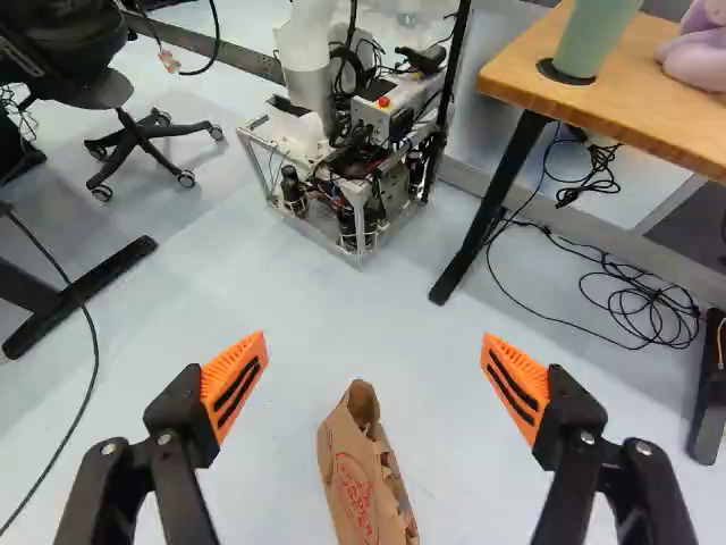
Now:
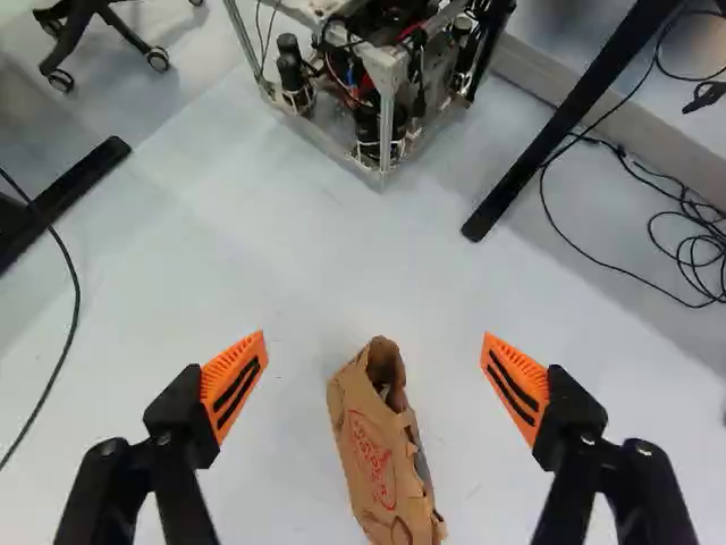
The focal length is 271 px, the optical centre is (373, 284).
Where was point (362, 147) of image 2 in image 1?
[344, 238]
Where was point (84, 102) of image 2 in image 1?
[117, 209]
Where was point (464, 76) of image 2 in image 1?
[418, 186]
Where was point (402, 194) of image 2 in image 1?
[378, 271]
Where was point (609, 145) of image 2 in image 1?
[536, 226]
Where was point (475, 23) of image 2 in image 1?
[421, 154]
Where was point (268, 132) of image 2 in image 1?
[271, 230]
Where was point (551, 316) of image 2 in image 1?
hidden
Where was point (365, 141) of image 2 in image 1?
[346, 233]
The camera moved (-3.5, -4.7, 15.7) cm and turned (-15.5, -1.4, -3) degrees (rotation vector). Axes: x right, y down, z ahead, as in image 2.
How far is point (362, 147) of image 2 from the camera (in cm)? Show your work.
In image 1: (344, 238)
Lens distortion: small
Corrected for the turn = (344, 238) rotated by (15.5, 1.4, 3) degrees = (353, 156)
Parallax in x = 353 − 362 = -9 px, too small to triangulate
Estimated depth ≈ 74.2 cm
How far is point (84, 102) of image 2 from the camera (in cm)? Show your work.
In image 1: (117, 209)
Lens distortion: too large to triangulate
Estimated depth ≈ 97.8 cm
